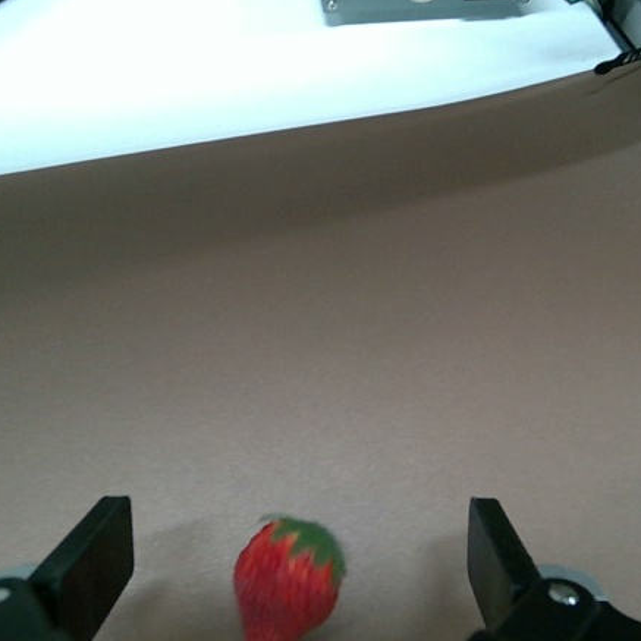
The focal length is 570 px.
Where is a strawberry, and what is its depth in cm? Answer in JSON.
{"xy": [292, 566], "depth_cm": 16.3}
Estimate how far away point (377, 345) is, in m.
0.213
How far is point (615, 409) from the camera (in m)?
0.207
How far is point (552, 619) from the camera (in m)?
0.097
